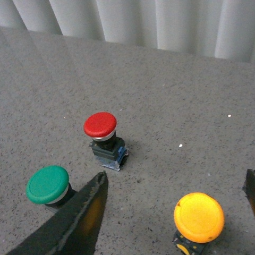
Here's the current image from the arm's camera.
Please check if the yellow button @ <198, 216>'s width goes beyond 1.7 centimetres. yes
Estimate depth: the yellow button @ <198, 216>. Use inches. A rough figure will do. 6 inches
